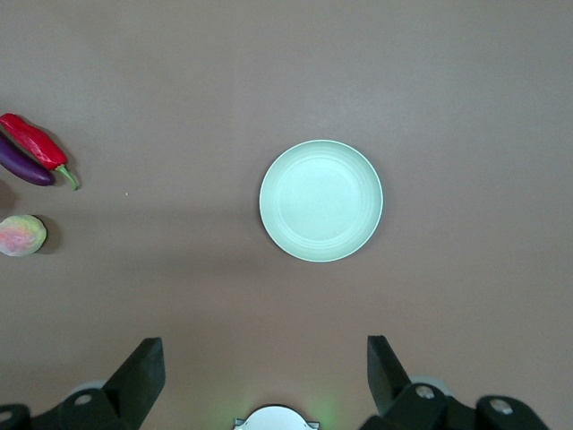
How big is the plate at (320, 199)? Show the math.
Physical size ≈ 22.5 cm
Edges: (321, 140), (321, 262)
Size in the image = 262 - 140 = 122 px
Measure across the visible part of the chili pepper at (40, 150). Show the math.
Physical size ≈ 4.1 cm
Edges: (35, 156), (50, 139)
Size in the image = √((50 - 35)² + (156 - 139)²) = 23 px
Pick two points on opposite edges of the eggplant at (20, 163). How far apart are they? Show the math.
Physical size ≈ 3.9 cm
Edges: (12, 173), (27, 156)
Size in the image = √((27 - 12)² + (173 - 156)²) = 23 px
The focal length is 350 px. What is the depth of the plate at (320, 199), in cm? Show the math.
Depth = focal length · physical size / size in the image = 350 · 22.5 / 122 = 64.5 cm
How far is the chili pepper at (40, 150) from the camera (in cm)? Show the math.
Depth = focal length · physical size / size in the image = 350 · 4.1 / 23 = 62.4 cm
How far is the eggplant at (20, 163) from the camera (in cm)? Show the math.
Depth = focal length · physical size / size in the image = 350 · 3.9 / 23 = 59.3 cm
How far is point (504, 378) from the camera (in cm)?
71.3
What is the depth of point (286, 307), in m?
0.693
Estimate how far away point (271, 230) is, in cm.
64.8
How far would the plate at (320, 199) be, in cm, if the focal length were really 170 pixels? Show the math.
Depth = focal length · physical size / size in the image = 170 · 22.5 / 122 = 31.4 cm
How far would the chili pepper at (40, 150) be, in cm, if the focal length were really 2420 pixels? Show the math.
Depth = focal length · physical size / size in the image = 2420 · 4.1 / 23 = 431.4 cm
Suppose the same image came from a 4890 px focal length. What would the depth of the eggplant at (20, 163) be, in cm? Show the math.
Depth = focal length · physical size / size in the image = 4890 · 3.9 / 23 = 829.2 cm
